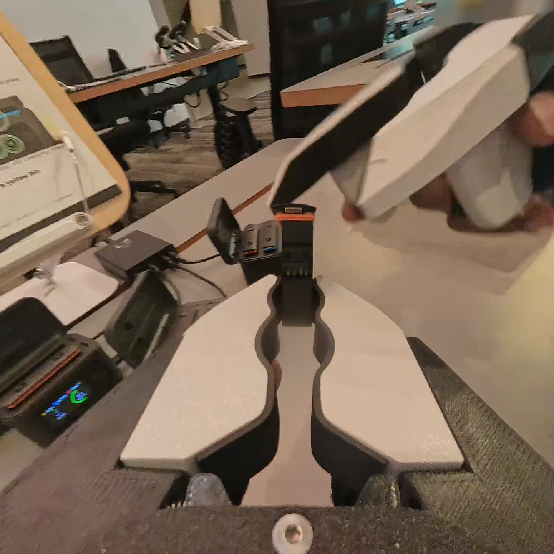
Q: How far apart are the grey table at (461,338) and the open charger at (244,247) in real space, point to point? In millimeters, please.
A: Roughly 213 mm in a straight line.
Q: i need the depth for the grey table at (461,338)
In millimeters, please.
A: Roughly 257 mm from the viewpoint.
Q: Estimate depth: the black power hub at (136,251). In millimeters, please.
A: About 456 mm.
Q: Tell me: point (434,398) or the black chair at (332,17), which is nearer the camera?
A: Point (434,398) is in front.
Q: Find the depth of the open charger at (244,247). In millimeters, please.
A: 341 mm or so.
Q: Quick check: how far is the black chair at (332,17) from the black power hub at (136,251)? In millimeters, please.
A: I get 974 mm.
